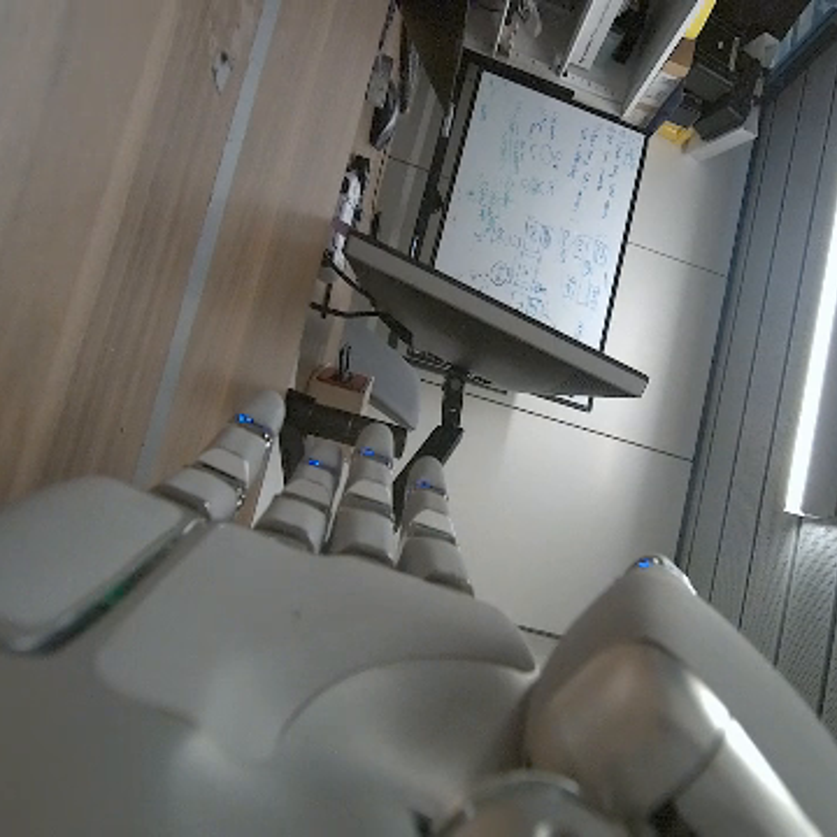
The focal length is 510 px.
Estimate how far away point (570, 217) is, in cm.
218.2
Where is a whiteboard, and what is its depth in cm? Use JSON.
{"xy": [552, 159], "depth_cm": 218.2}
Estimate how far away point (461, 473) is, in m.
2.315
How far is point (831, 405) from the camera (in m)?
1.690
